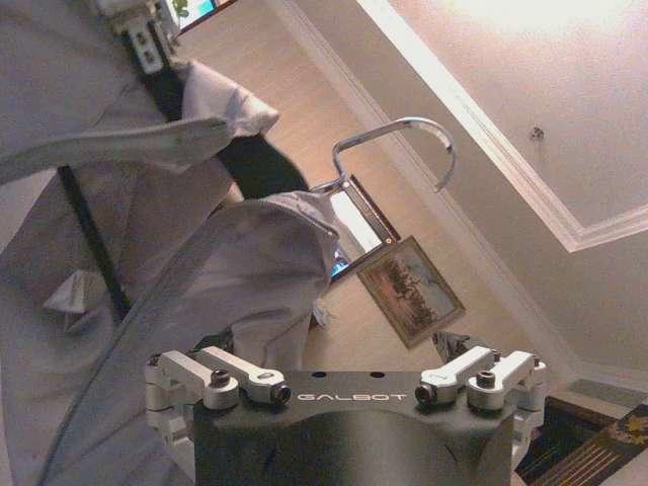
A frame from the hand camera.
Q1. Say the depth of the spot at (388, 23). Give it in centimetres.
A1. roughly 294.0 centimetres

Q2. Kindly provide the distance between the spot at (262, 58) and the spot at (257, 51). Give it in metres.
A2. roughly 0.102 metres

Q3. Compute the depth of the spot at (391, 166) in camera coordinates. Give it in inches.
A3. roughly 149.9 inches

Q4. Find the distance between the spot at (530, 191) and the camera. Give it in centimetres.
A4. roughly 265.8 centimetres

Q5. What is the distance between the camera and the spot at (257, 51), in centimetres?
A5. roughly 410.5 centimetres

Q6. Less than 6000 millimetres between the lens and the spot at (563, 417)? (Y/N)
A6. Y

